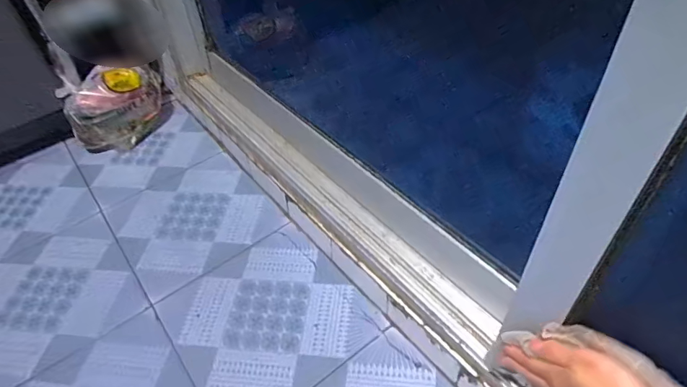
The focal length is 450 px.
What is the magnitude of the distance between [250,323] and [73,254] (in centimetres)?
41.8

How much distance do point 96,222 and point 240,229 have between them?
31.7 centimetres

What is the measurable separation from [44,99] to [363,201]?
0.873 m

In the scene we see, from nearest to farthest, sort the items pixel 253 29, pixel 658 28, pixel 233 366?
pixel 658 28
pixel 233 366
pixel 253 29

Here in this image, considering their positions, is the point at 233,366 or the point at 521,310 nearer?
the point at 521,310

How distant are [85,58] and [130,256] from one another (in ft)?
1.861

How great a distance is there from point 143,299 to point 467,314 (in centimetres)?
56.0

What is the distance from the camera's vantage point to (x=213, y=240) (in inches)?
34.44

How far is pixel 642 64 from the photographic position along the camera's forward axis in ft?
0.880

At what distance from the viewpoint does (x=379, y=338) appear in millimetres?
715

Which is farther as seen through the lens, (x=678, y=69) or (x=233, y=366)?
(x=233, y=366)

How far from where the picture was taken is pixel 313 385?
0.673m

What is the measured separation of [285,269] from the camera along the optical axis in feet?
2.706

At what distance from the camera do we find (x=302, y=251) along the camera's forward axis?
847mm

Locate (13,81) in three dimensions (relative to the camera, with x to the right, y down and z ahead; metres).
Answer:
(-0.771, -0.262, 1.042)

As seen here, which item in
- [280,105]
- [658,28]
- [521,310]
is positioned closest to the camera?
[658,28]

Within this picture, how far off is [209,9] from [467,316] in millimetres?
1017

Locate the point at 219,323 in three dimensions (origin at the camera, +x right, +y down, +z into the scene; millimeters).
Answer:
(-208, 218, 749)

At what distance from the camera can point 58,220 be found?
95.9 cm

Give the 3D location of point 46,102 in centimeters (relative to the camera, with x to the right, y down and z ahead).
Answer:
(-73.1, -22.3, 109.8)

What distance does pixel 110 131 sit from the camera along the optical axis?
3.543ft

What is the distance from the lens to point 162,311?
2.580 feet

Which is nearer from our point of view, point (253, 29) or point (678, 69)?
point (678, 69)
